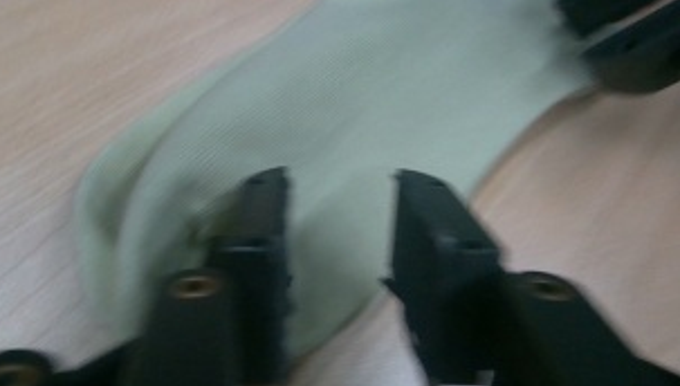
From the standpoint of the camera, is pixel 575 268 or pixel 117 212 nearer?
pixel 117 212

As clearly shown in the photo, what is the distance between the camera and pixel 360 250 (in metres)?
0.11

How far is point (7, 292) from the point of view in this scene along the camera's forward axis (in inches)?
4.09

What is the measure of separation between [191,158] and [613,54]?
117 mm

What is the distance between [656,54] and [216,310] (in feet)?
0.44

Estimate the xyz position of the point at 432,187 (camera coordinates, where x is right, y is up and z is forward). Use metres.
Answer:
(0.017, 0.001, 0.095)

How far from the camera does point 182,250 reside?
0.10 metres

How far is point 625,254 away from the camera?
0.498 feet

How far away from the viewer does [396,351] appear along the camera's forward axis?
0.401 feet

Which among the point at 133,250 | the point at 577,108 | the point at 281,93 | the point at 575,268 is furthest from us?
the point at 577,108

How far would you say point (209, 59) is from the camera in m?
0.14

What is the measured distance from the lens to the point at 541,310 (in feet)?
0.22

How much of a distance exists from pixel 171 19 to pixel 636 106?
16.0 cm

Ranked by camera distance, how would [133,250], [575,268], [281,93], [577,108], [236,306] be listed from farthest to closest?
[577,108]
[575,268]
[281,93]
[133,250]
[236,306]

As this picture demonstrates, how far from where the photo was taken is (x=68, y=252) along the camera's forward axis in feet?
0.36

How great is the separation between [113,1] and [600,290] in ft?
0.55

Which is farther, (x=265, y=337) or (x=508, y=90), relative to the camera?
(x=508, y=90)

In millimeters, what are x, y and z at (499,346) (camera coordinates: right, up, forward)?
(22, -22, 71)

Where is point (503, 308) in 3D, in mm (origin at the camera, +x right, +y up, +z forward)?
(23, -16, 71)

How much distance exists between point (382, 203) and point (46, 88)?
96 mm

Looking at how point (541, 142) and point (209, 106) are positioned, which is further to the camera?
point (541, 142)

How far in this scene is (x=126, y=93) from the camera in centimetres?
13.1

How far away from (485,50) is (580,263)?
0.236 ft
